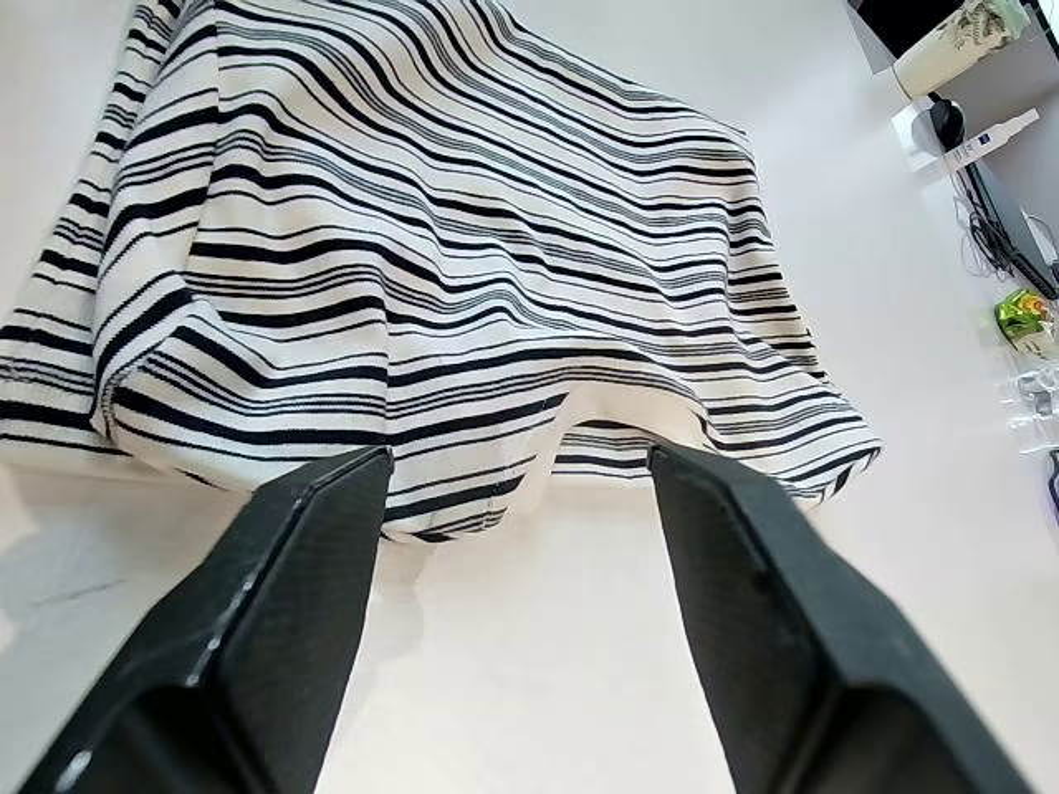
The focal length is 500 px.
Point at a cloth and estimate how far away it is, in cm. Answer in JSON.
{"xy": [369, 222], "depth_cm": 16.2}
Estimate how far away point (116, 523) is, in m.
0.11
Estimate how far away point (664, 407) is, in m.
0.20
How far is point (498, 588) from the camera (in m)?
0.15
